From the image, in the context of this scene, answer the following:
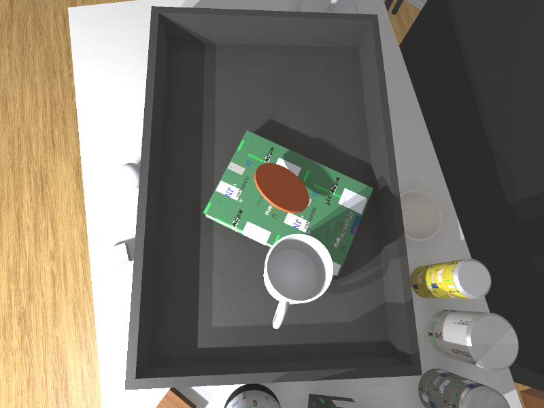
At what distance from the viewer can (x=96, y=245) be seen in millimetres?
568

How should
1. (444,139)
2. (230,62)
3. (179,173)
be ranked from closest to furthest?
(179,173) < (230,62) < (444,139)

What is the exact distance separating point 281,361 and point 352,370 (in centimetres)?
11.6

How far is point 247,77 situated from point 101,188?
0.331 m

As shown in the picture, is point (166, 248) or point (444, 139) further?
point (444, 139)

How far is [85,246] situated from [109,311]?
1.045 metres

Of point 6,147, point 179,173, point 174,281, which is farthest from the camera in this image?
point 6,147

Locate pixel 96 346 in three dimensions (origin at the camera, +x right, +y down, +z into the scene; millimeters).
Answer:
(-682, 553, 1361)

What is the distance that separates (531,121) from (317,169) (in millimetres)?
424

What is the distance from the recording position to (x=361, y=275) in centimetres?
58.7

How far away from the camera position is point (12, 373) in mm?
1316

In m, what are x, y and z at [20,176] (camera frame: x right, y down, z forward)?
(-1.080, -0.118, 1.504)

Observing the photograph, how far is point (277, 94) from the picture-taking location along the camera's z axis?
66.0 centimetres

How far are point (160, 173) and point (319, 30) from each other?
1.286 ft

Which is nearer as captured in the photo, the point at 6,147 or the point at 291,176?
the point at 291,176

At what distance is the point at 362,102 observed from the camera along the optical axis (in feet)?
2.199

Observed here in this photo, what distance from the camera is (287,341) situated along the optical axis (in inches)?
21.71

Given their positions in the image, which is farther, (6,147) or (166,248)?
(6,147)

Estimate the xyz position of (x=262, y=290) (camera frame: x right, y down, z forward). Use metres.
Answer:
(-0.015, 0.140, 0.568)

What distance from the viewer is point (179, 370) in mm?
499

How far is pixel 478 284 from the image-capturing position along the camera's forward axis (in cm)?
46.4

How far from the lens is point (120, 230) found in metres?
0.577

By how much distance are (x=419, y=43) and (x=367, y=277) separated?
2.299 feet
